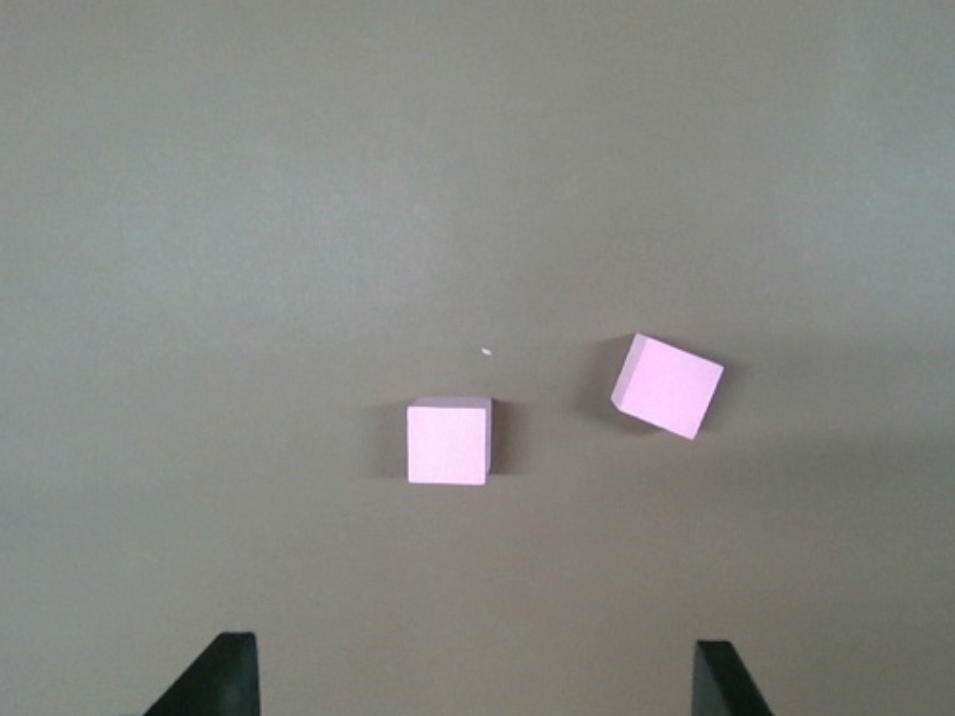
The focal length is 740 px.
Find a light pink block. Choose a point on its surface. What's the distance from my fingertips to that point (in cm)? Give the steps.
Where the fingertips would meet: at (477, 677), depth ≈ 16.4 cm
Light pink block: at (667, 384), depth ≈ 55.6 cm
Forward = object depth − fingertip depth = 55.6 − 16.4 = 39.2 cm
Right of the fingertips ≈ 11.8 cm
Down from the fingertips ≈ -7.2 cm
Distance = √(forward² + right² + down²) = √(39.2² + 11.8² + (-7.2)²) = 41.6 cm
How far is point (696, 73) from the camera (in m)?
0.583
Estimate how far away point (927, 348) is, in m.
0.608
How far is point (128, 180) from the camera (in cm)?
60.7
